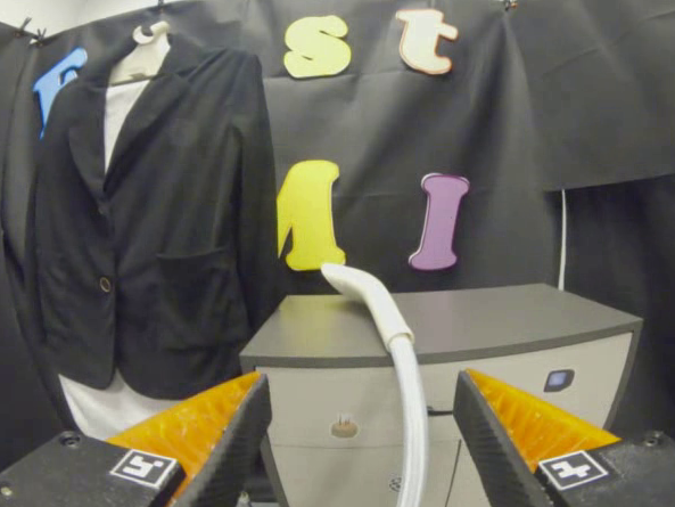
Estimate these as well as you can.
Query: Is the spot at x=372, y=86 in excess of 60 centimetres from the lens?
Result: Yes
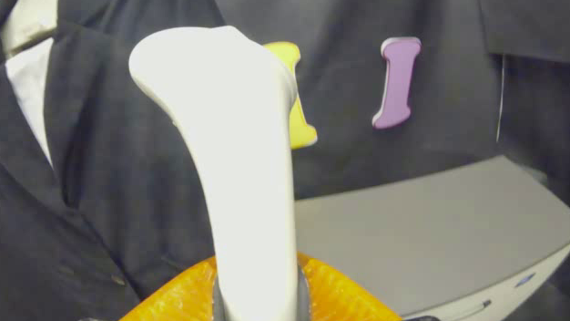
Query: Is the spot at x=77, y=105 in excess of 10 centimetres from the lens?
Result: Yes
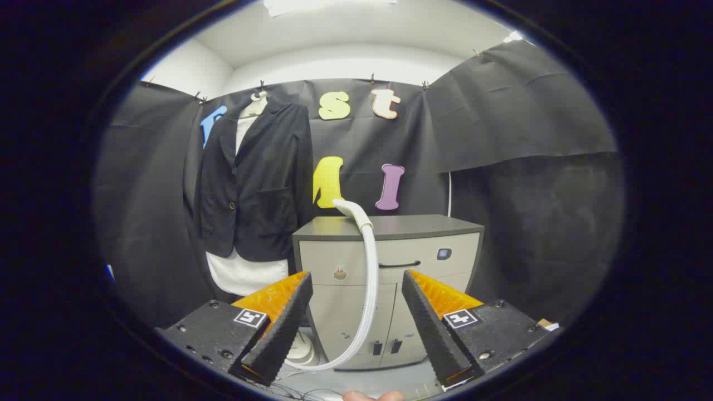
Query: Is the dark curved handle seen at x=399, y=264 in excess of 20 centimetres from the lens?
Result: Yes
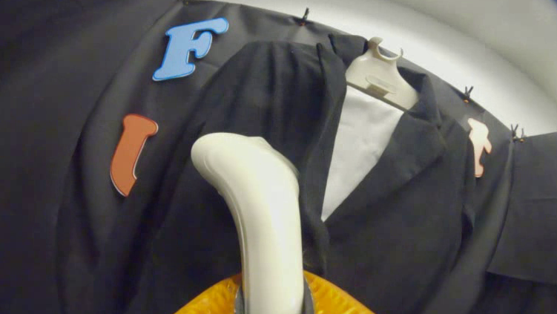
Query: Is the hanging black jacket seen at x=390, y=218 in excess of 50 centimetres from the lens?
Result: No
